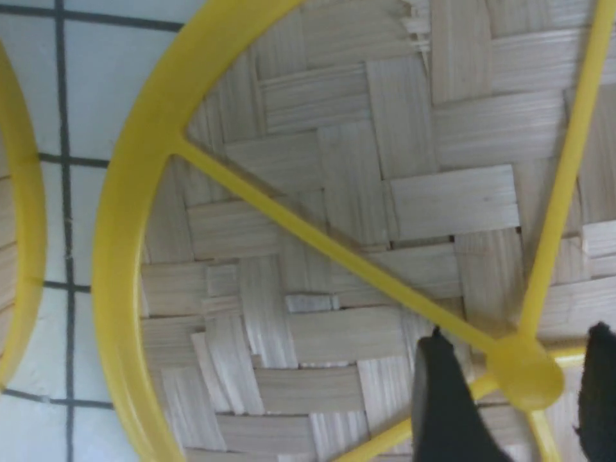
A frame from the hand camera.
[request] I need to know: is point (50, 178) over 20 in from the camera? Write 1 for yes and 0 for no.
[reply] 0
[request] Camera-to-knob at (525, 379) range, in inches?
[reply] 5.9 in
[request] Please report the distance between the lens and point (371, 199). (Unit: inches)
[reply] 5.9 in
[request] How far is the knob at (525, 379) located from point (216, 41), in inches?
[reply] 4.7 in
[request] I want to know how far point (276, 26) is from the camera. (Unit: inches)
[reply] 6.0 in
[request] From where this photo was taken, how far away is point (216, 41), in inches?
[reply] 6.1 in
[request] Estimate how far point (276, 26) lies from point (301, 53) in the physical scene. (Unit: inches)
[reply] 0.4 in
[request] Give me the range from the camera to point (301, 276). (Unit: inches)
[reply] 6.2 in
